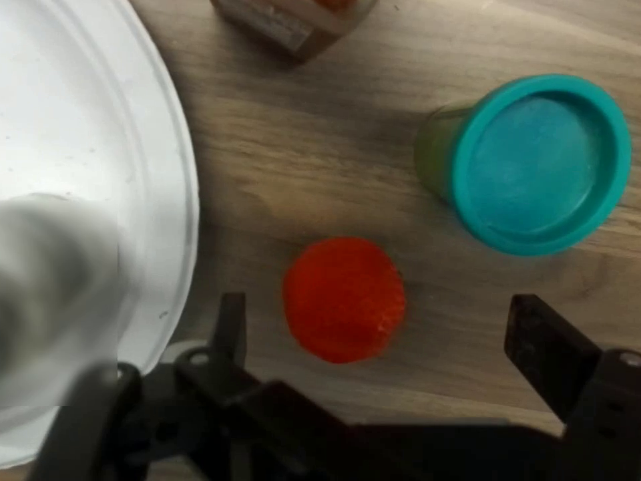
**Please identify which of pixel (105, 272) and pixel (175, 411) is nearest the camera.**
pixel (175, 411)

**I want to know how far pixel (47, 184) is from the camera. In millimeters, please.**
roughly 175 millimetres

**Tell me how far it is between pixel (434, 109) and pixel (105, 272). In millimeters, please.**
roughly 136 millimetres

**What depth would a depth sensor at the camera report for pixel (633, 327) (millimeters)?**
roughly 224 millimetres

